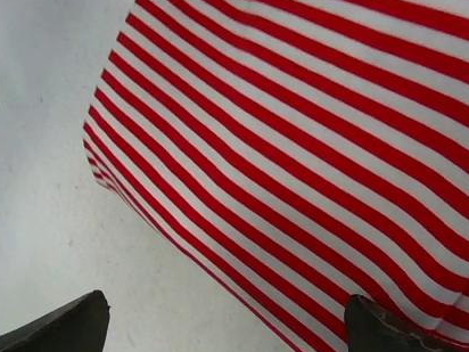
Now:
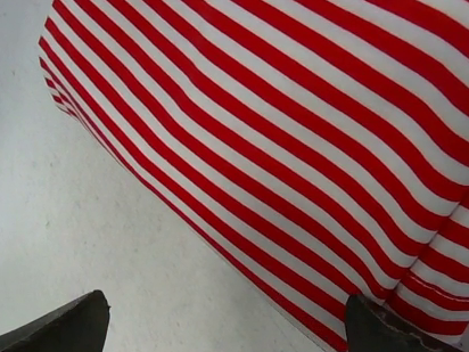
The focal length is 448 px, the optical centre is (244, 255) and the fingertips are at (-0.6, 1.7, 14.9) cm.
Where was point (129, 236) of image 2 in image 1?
[152, 257]
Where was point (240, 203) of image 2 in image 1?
[260, 230]
